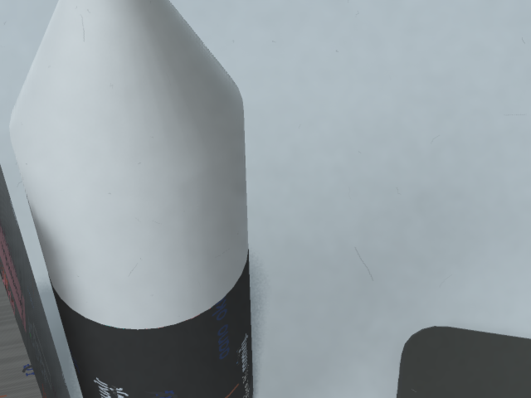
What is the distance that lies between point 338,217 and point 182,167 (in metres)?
0.317

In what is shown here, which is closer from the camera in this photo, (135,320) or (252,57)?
(135,320)

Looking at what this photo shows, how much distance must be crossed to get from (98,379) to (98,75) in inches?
6.42

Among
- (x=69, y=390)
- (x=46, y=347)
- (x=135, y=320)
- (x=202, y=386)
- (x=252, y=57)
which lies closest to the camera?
(x=135, y=320)

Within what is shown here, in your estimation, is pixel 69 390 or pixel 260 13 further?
pixel 260 13

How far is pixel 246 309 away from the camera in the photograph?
412 mm

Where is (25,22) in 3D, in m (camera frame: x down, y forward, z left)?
(-0.153, 0.787, 0.208)

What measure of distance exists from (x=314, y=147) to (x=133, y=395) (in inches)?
12.24

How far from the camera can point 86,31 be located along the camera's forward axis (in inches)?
11.68

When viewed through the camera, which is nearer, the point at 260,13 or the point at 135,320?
the point at 135,320

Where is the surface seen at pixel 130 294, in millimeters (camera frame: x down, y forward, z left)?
(37, 352, 52)

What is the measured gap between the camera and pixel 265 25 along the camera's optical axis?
0.781 meters

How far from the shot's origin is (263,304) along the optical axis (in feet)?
1.874

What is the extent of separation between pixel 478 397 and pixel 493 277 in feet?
0.326

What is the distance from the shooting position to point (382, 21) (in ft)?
2.569

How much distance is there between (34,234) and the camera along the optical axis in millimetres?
614

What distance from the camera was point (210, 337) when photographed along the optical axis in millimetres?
389

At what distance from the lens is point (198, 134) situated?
1.044 feet

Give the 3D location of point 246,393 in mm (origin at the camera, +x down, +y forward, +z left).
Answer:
(97, 454, 10)

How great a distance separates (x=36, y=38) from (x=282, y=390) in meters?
0.402

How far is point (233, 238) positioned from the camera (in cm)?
36.4

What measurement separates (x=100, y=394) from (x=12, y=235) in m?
0.088

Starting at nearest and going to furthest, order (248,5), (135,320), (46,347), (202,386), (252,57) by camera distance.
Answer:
1. (135,320)
2. (202,386)
3. (46,347)
4. (252,57)
5. (248,5)
